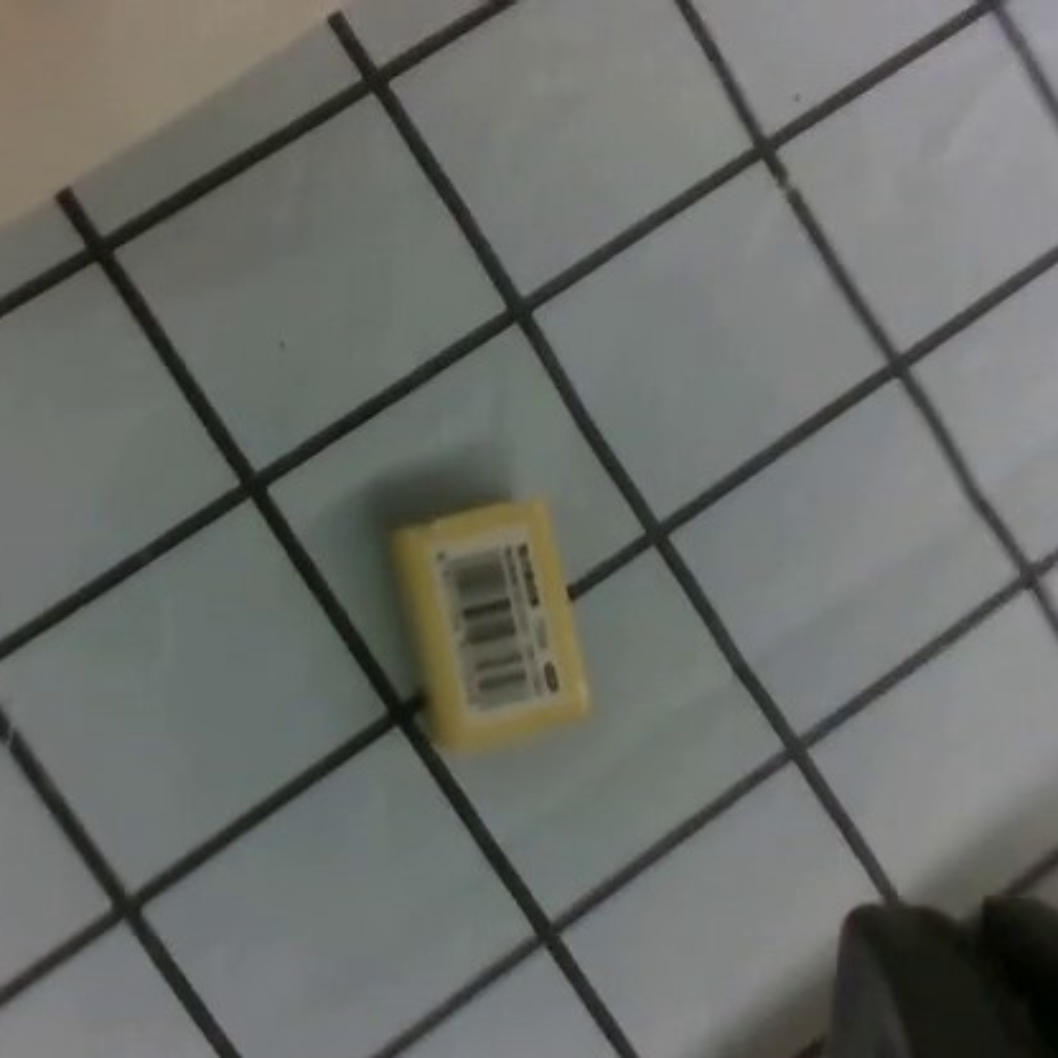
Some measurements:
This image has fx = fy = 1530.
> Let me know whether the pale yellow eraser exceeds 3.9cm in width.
no
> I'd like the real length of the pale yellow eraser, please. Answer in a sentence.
I make the pale yellow eraser about 3.6cm.
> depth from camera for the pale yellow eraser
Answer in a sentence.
It's 23.9cm away.
